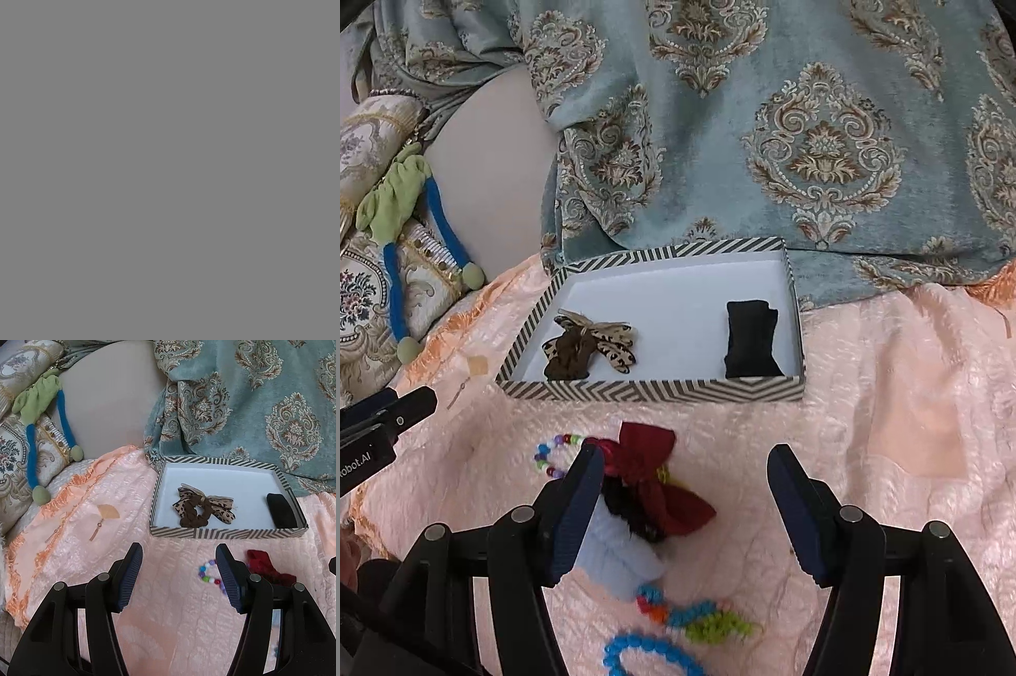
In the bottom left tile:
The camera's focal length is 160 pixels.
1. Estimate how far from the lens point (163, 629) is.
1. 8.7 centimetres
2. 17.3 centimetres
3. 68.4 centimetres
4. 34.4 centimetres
2
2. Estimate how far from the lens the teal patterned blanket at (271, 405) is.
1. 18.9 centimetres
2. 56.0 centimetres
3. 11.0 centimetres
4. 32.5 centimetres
4
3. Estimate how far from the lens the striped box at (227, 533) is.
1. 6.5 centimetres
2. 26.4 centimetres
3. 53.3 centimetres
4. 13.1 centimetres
2
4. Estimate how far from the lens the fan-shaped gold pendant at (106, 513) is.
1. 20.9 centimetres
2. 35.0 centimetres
2
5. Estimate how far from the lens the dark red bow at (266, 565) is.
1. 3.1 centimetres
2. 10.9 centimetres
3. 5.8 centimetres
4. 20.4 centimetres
4
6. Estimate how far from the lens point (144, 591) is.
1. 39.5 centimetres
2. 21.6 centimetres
2
